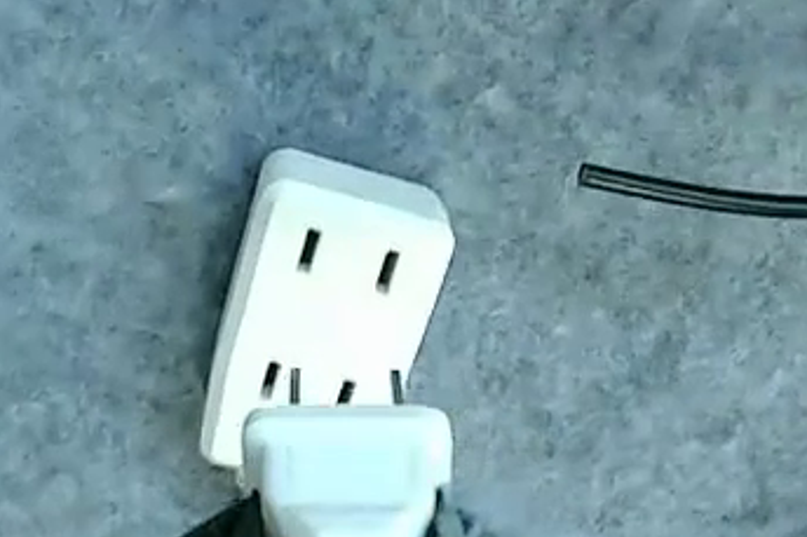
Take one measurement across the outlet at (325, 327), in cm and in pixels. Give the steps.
Physical size: about 3.1 cm
Endpoints: (226, 299), (415, 353)
Apparent size = sqrt((415 - 226)^2 + (353 - 299)^2) = 197 px
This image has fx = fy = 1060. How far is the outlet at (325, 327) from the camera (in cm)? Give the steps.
Depth = focal length * physical size / apparent size = 1060 * 3.1 / 197 = 16.7 cm
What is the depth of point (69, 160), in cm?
16.7
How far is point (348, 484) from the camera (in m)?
0.126
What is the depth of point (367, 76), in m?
0.167
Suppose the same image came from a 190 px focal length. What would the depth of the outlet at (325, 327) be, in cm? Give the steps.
Depth = focal length * physical size / apparent size = 190 * 3.1 / 197 = 3.0 cm
